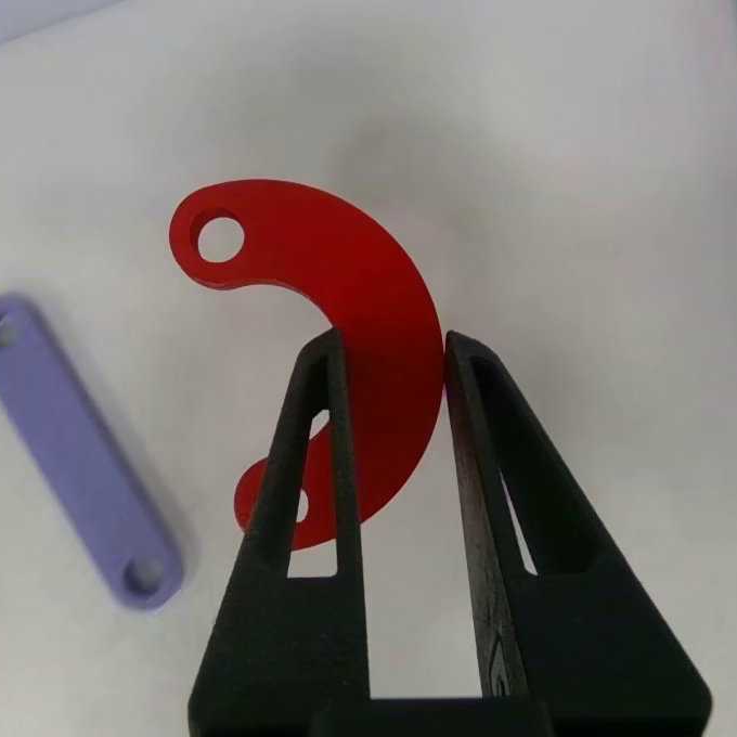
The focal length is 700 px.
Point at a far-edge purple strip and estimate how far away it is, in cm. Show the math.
Location: (73, 455)
Endpoints: (40, 472), (111, 430)
Apparent size = √((111 - 40)² + (472 - 430)²) = 82 px
True size ≈ 2.1 cm
Depth = focal length · true size / apparent size = 700 · 2.1 / 82 = 17.9 cm
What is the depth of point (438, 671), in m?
0.17
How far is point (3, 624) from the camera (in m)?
0.18
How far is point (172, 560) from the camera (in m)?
0.17
